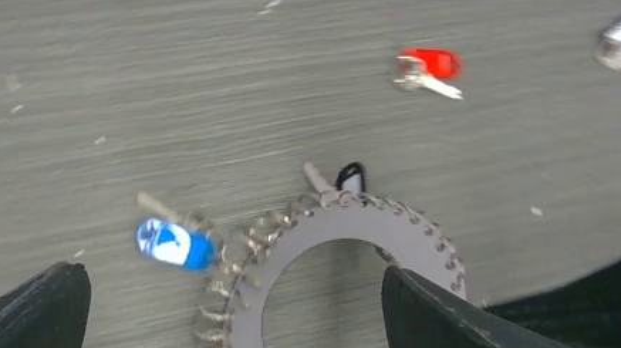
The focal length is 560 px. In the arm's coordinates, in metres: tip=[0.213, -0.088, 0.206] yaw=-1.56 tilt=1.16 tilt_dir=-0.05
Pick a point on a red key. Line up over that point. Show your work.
Red key: pixel (442, 63)
Spot straight below the gripper: (189, 322)
Error right in the picture ≈ 0.179 m
Error up in the picture ≈ 0.187 m
Picture right, in the arm's axes = (cos(yaw), sin(yaw)) = (cos(-1.56), sin(-1.56)) = (0.011, -1.000)
Picture up, in the arm's axes = (-sin(yaw), cos(yaw)) = (1.000, 0.011)
Move = error right · picture right + error up · picture up = 0.179 · (0.011, -1.000) + 0.187 · (1.000, 0.011) = (0.189, -0.177) m
Goal = tip + move = (0.213, -0.088) + (0.189, -0.177) = (0.402, -0.265) m
Distance to move = √(0.189² + (-0.177)²) = 0.259 m
Lined up already (within 0.02 m)? 0.259 ≥ 0.02, so no
